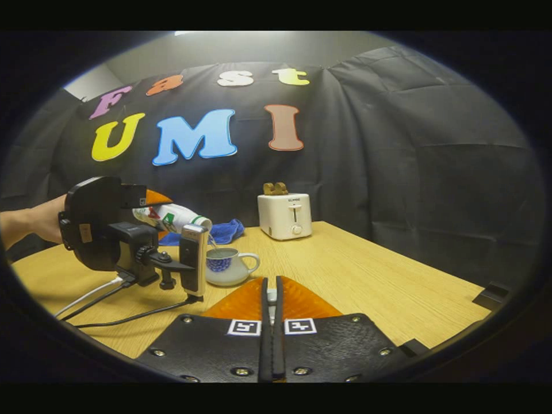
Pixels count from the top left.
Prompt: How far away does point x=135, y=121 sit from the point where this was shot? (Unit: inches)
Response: about 23.9in

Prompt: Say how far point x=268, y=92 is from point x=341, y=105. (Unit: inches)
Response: about 13.6in

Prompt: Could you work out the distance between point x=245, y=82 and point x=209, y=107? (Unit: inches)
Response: about 10.0in

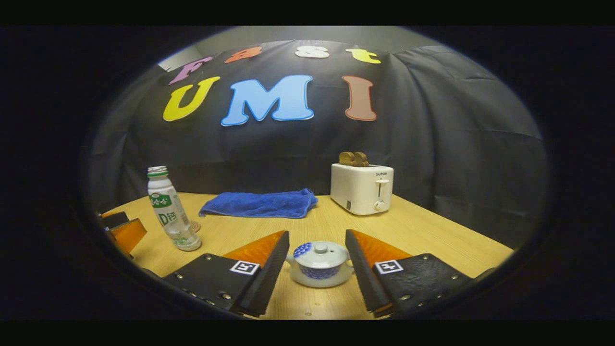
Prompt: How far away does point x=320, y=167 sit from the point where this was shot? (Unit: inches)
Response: about 23.4in

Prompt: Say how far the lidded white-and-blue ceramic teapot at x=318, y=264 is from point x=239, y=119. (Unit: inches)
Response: about 23.3in

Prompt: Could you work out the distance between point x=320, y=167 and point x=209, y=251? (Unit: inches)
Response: about 19.2in

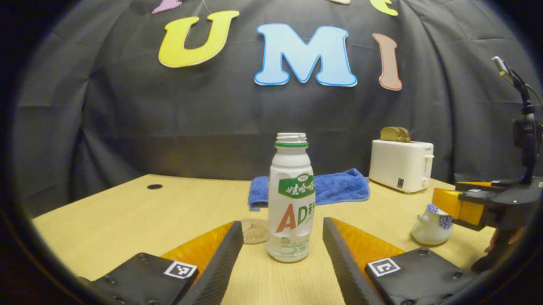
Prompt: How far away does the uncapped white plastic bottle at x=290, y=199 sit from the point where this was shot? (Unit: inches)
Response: about 7.5in

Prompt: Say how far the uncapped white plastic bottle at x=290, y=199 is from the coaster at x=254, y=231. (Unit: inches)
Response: about 6.4in

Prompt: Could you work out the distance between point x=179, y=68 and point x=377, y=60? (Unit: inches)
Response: about 31.4in

